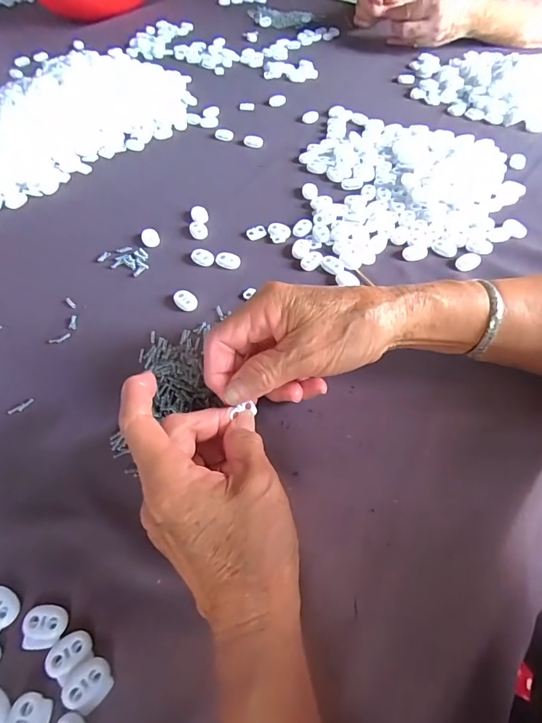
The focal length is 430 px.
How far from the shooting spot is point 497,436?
28.9cm

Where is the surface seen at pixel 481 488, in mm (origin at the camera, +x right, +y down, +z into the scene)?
(136, 81, 272)

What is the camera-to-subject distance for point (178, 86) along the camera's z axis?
0.589 meters

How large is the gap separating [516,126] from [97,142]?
51.0cm

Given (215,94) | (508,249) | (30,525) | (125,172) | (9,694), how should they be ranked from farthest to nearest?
1. (215,94)
2. (125,172)
3. (508,249)
4. (30,525)
5. (9,694)

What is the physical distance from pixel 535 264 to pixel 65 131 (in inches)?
20.56

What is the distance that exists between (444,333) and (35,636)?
0.936 feet

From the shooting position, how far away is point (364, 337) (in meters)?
0.247

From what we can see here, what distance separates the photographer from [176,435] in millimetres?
242

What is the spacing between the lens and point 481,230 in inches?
15.51

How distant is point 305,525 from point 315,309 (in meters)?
0.128

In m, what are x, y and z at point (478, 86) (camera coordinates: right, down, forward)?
(0.272, -0.360, 0.534)

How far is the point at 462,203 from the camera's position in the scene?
415 millimetres

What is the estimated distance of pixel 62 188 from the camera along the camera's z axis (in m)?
0.470

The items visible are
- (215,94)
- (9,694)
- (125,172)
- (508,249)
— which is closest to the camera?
(9,694)

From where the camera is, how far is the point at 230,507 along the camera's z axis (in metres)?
0.206

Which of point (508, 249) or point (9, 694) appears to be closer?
point (9, 694)

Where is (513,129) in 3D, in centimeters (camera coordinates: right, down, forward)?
(29.9, -28.6, 50.4)

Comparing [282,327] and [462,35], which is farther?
[462,35]

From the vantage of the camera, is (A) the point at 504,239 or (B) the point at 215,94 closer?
(A) the point at 504,239

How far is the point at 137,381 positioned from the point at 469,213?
35.5cm

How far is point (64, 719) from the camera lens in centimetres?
21.2

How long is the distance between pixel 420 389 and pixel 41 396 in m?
0.273
